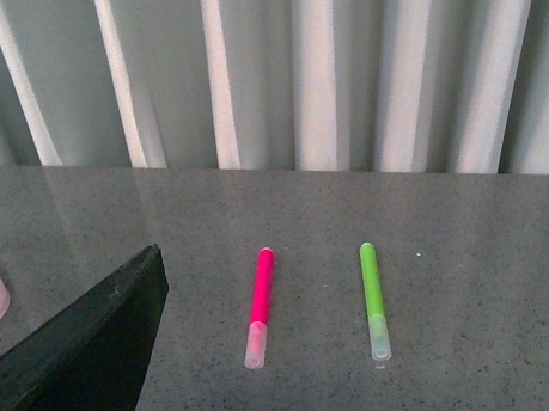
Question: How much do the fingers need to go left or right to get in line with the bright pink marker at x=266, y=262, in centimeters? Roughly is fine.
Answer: left 6

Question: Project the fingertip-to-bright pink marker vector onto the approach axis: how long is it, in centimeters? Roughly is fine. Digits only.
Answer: 29

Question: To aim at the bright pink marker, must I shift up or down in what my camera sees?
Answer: down

